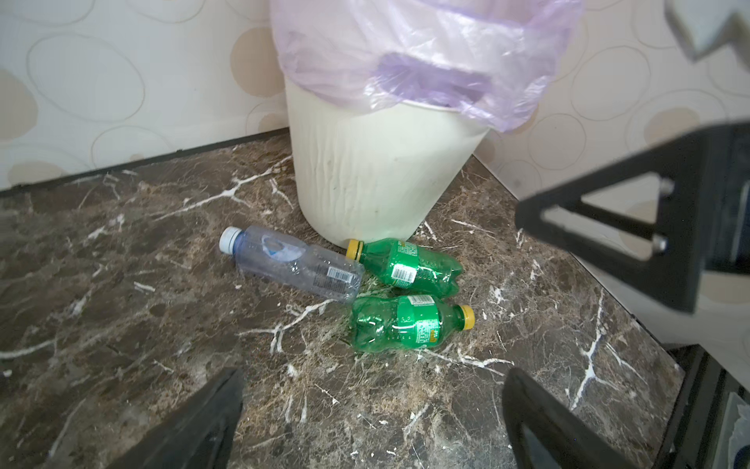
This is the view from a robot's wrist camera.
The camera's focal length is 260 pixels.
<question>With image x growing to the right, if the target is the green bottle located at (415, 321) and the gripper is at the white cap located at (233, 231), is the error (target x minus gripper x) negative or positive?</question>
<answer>Positive.</answer>
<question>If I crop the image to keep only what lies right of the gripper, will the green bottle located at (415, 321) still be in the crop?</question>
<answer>Yes.</answer>
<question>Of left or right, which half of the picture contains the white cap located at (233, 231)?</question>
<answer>Left.</answer>
